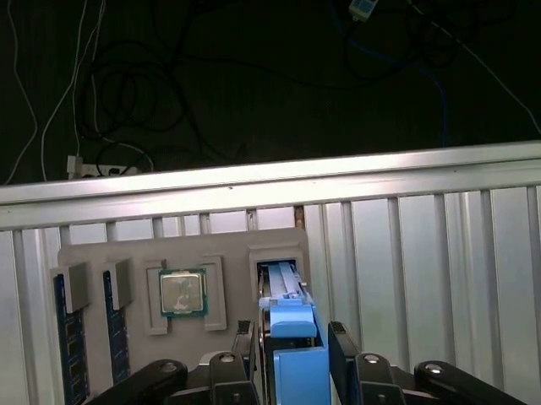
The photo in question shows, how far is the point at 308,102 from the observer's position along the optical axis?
111.8 centimetres

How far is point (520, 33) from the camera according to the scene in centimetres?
112.4

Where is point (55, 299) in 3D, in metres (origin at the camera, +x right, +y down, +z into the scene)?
(-0.162, 0.069, 0.248)

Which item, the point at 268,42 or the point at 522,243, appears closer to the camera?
the point at 522,243

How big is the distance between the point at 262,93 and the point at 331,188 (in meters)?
0.91

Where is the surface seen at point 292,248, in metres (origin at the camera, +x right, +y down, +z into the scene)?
(0.017, 0.032, 0.261)

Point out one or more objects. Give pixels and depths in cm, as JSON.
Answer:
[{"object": "ribbed table", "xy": [405, 253], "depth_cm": 28.4}, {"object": "grey tray", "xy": [227, 245], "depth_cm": 27.7}, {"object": "CPU", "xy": [183, 292], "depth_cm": 26.4}]

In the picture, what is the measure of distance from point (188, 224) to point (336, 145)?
916 mm

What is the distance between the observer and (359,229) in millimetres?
284

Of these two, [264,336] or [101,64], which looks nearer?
[264,336]

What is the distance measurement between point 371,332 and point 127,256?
0.707 ft

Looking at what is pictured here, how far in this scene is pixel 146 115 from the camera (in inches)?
44.08

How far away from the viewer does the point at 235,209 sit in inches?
11.15

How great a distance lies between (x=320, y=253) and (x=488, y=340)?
16.4 cm

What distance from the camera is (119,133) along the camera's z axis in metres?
1.12

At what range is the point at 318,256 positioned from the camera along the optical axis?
0.28 metres

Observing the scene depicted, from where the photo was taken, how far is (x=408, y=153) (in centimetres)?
28.2

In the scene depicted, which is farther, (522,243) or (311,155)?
(311,155)
